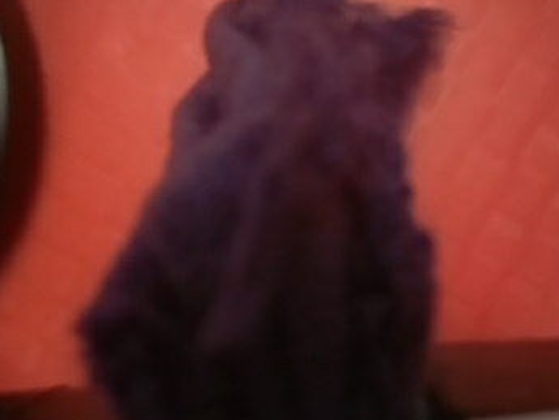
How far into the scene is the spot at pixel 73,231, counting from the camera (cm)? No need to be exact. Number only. 10
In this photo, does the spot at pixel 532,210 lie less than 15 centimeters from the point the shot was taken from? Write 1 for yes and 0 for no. 1
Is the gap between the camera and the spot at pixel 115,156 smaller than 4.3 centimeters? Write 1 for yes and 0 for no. 0
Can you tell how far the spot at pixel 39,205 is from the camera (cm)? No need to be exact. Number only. 10
